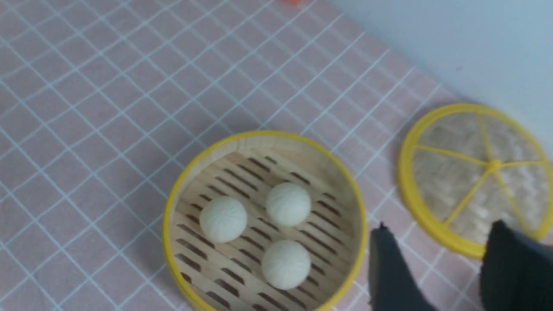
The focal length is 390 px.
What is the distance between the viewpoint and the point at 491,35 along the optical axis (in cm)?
51.8

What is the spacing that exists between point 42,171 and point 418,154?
486 mm

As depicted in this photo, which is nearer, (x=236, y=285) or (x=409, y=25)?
(x=236, y=285)

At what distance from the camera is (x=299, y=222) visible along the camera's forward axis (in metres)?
0.457

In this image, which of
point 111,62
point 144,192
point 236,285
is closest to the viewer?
point 236,285

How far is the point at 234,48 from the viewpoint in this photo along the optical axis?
1.998ft

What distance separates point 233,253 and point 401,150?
26.7cm

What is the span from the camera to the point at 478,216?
504mm

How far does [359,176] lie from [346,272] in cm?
14.5

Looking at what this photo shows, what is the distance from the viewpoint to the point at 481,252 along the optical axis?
476 mm

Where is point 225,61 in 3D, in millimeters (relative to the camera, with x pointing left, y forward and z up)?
(90, 595, 153)

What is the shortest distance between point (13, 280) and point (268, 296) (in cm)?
28.2

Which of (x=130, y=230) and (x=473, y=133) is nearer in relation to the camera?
(x=130, y=230)

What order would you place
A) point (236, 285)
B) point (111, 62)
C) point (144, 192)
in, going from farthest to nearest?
1. point (111, 62)
2. point (144, 192)
3. point (236, 285)

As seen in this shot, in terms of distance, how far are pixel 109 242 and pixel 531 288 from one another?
1.520ft

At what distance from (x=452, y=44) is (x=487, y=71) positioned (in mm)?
62

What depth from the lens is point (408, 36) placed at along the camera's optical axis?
0.600 metres

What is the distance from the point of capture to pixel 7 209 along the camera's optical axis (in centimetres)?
46.5

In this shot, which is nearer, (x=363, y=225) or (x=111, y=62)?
(x=363, y=225)

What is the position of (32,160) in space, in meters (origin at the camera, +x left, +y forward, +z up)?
(0.317, 0.495, 0.002)

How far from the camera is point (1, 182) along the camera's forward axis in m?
0.479

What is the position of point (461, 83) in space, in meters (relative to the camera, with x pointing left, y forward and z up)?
(-0.267, 0.596, 0.120)

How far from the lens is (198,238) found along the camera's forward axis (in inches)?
17.51
